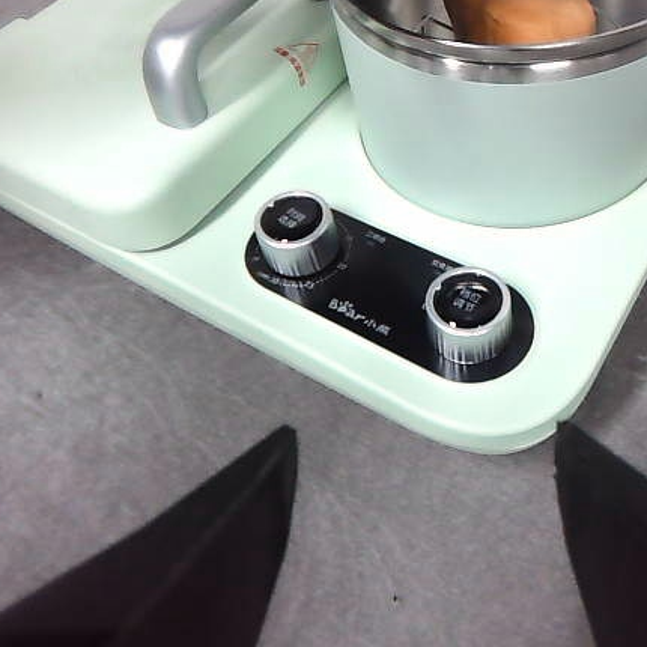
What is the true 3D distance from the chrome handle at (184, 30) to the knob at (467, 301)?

16.7 cm.

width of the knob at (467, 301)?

3.1 cm.

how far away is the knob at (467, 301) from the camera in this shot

25.9 cm.

